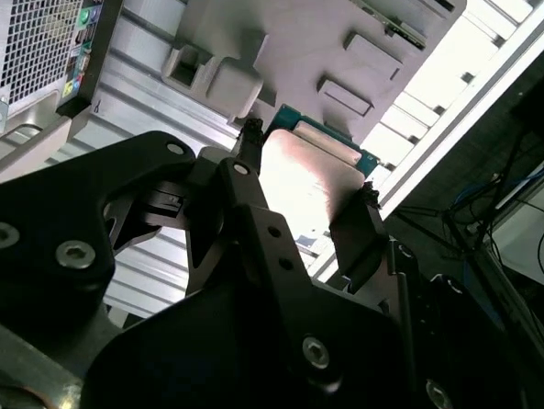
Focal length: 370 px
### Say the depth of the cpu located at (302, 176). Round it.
6 inches

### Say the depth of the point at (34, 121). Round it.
12 inches

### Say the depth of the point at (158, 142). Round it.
4 inches

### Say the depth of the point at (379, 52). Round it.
13 inches

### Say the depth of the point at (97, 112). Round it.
16 inches

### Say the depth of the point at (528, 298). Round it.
62 inches

